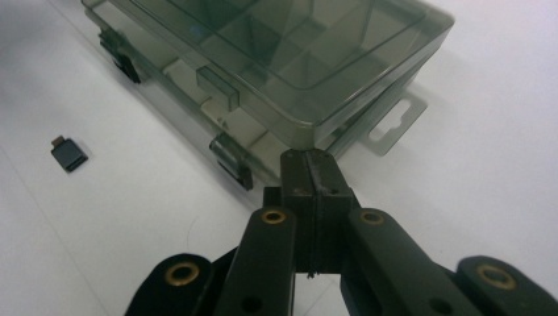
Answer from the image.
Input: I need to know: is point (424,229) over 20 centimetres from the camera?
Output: no
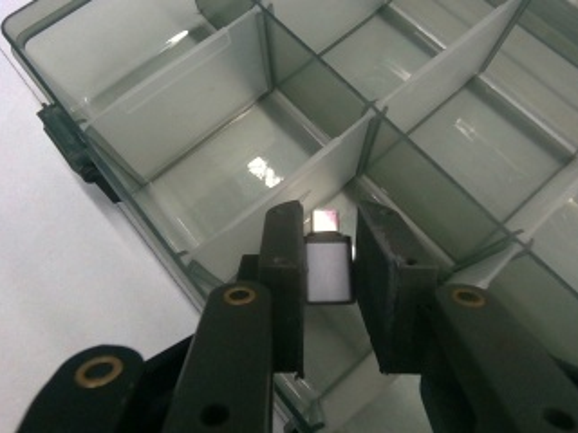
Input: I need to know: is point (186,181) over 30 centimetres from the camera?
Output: no
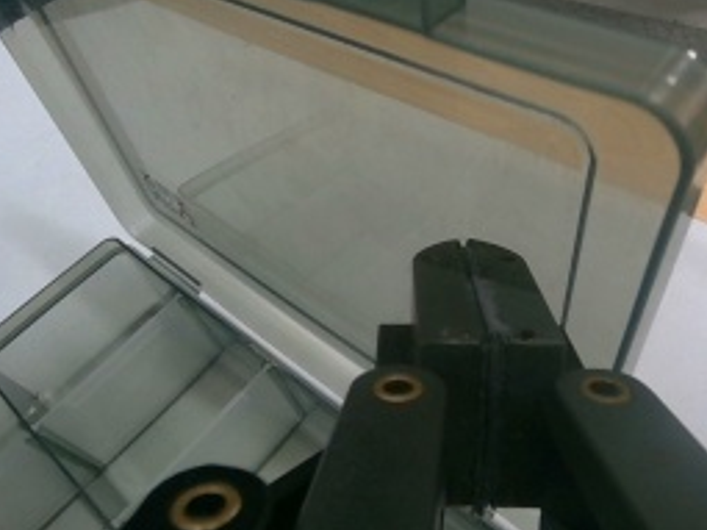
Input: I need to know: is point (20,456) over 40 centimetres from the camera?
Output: no
